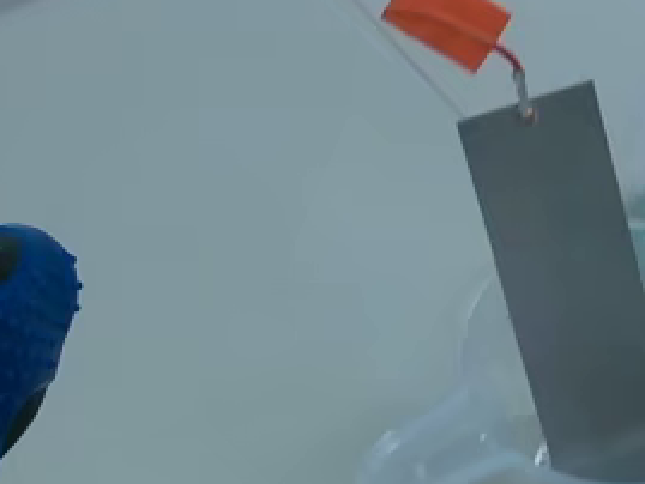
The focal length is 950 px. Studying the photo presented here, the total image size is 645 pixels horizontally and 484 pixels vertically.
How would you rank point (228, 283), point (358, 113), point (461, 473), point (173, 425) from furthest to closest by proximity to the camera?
point (358, 113) > point (228, 283) > point (173, 425) > point (461, 473)

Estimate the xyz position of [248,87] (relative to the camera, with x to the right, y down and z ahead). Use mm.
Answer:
(-40, -85, 520)

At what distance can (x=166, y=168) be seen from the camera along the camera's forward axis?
1.597ft

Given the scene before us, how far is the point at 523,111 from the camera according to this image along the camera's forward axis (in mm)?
281

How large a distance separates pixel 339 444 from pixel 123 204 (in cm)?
18.2

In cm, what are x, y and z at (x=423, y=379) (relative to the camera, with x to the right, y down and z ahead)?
(4.0, 5.5, 37.5)

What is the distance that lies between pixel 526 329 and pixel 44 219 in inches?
10.73

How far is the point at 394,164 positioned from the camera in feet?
1.512

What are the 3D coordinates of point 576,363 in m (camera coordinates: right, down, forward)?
(0.082, 0.039, 0.300)

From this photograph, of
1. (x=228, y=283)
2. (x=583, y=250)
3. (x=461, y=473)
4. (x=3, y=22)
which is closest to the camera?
(x=583, y=250)

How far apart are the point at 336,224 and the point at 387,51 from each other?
0.419 ft

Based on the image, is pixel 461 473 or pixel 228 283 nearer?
pixel 461 473

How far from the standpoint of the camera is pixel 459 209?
43.3 cm

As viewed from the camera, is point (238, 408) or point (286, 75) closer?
point (238, 408)

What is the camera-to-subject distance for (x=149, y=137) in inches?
19.95

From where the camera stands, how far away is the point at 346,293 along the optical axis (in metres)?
0.413

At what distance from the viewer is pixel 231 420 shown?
377mm

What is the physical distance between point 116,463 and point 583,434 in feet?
0.592

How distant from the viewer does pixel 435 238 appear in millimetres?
425

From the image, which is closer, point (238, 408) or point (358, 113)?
point (238, 408)

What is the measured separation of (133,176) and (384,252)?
0.146 meters

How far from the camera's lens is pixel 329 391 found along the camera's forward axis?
1.246 feet

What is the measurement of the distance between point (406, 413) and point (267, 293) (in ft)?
0.295
